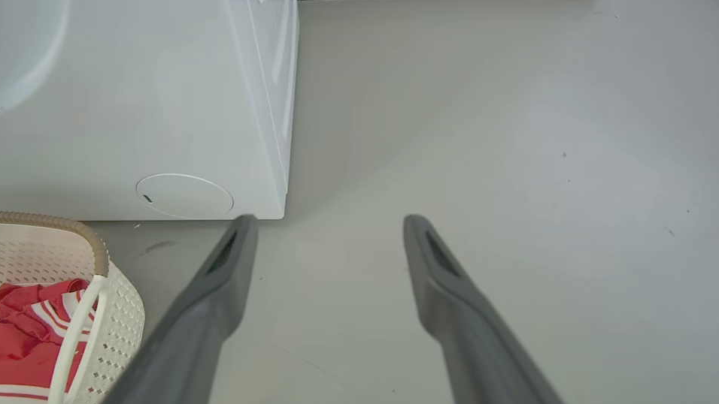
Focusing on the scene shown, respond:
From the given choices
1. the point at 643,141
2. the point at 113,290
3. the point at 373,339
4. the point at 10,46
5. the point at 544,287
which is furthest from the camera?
the point at 643,141

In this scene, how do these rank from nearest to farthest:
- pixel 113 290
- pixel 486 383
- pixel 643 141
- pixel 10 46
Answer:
pixel 486 383 → pixel 10 46 → pixel 113 290 → pixel 643 141

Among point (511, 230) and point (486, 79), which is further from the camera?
point (486, 79)

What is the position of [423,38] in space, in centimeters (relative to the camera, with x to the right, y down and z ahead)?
(13.2, -34.1, 77.8)

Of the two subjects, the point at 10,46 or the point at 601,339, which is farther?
the point at 601,339

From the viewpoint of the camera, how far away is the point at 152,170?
0.387 metres

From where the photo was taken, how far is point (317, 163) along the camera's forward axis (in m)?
0.595

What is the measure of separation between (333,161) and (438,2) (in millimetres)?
507

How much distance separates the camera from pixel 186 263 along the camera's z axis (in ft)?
1.602

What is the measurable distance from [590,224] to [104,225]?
70.7 cm

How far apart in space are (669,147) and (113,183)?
0.846 m

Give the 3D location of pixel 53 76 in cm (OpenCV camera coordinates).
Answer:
(-24.7, -10.3, 27.0)

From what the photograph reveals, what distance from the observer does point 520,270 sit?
515mm

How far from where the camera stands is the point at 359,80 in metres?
0.704

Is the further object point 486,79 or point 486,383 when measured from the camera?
point 486,79

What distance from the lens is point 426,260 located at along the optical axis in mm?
94

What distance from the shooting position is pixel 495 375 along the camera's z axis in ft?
0.225

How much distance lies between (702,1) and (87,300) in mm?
1311

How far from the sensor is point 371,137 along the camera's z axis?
0.630m

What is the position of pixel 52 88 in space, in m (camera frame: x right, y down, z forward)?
(-0.257, -0.096, 0.280)

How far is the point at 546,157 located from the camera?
62.3cm

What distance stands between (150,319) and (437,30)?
29.72 inches

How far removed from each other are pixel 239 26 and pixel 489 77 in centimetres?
56.9
